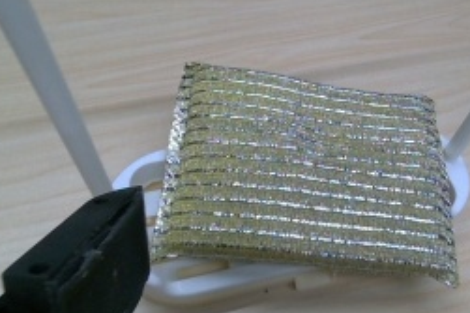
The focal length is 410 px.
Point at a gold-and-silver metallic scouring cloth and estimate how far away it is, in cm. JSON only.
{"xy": [308, 175], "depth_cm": 16.9}
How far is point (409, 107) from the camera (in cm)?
19.3
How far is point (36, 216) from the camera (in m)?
0.189
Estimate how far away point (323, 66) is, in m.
0.261
